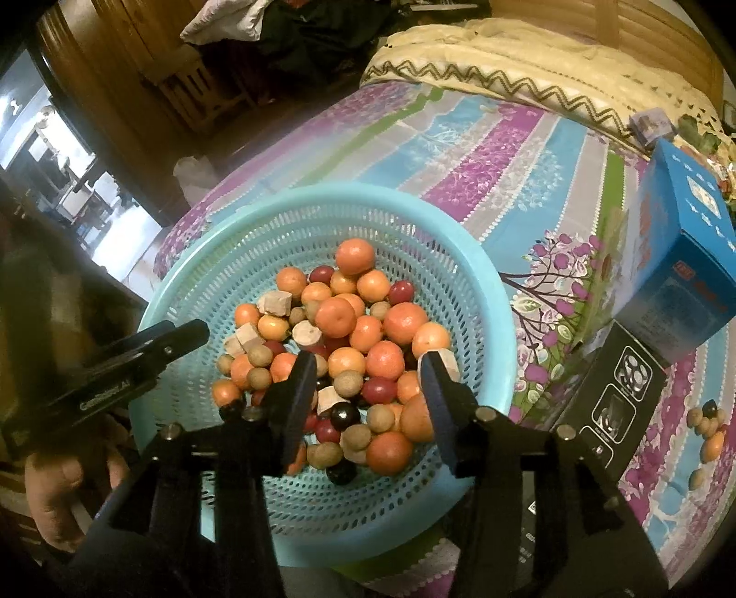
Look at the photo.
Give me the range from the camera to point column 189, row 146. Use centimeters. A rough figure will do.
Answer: 102
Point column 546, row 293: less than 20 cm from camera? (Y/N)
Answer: N
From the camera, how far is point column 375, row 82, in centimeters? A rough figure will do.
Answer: 72
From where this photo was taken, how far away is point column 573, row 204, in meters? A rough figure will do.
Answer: 0.32
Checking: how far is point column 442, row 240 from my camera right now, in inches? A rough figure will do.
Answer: 9
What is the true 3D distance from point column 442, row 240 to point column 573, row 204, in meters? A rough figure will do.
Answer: 0.27
